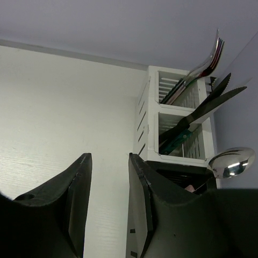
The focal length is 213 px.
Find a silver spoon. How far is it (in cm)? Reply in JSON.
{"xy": [232, 162], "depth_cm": 28.5}
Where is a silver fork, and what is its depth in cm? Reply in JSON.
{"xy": [205, 61], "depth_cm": 36.9}
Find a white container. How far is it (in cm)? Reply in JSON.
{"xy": [175, 119], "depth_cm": 36.1}
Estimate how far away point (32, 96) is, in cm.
49.1
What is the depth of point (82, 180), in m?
0.105
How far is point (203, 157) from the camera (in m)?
0.324
